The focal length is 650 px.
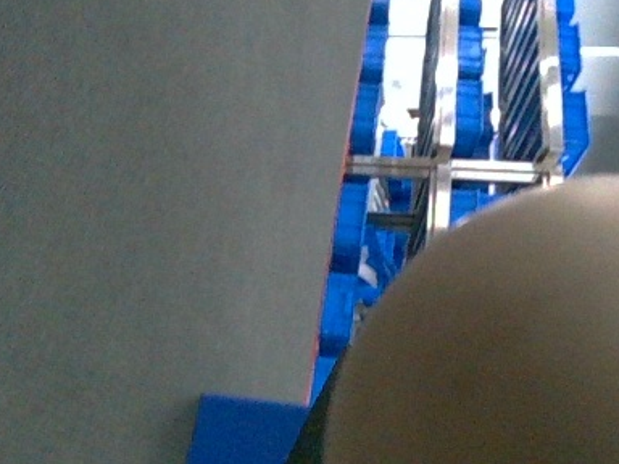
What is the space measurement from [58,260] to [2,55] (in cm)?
8.1

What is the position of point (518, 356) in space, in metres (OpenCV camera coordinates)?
(0.021, 0.013, 0.064)

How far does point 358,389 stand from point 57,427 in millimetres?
231

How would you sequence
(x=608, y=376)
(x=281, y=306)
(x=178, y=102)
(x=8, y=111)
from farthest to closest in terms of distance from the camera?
(x=281, y=306) > (x=178, y=102) > (x=8, y=111) > (x=608, y=376)

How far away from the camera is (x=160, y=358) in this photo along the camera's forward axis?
1.188 ft

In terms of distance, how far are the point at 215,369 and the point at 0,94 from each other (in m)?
0.277

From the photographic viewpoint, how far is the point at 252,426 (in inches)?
14.47

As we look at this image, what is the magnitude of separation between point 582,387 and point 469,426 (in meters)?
0.012

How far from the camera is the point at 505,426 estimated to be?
0.206 feet

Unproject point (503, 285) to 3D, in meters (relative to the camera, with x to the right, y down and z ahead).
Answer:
(0.021, 0.006, 0.069)

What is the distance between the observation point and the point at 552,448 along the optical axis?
0.197ft

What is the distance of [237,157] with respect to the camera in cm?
45.6

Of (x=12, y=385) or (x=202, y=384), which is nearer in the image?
(x=12, y=385)

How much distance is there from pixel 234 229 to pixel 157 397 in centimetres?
14.0

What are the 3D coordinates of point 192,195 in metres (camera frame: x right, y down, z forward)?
(-0.067, -0.021, 0.381)

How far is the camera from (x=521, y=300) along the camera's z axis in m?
0.067

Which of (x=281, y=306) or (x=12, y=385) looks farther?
(x=281, y=306)

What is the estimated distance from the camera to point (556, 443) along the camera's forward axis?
6.0 cm

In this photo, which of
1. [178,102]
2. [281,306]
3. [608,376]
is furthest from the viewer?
[281,306]

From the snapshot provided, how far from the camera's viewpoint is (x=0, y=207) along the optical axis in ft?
0.739

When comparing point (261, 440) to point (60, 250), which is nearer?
point (60, 250)

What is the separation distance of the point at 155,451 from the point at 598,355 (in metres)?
0.345

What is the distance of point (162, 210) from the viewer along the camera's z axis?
34.3 cm
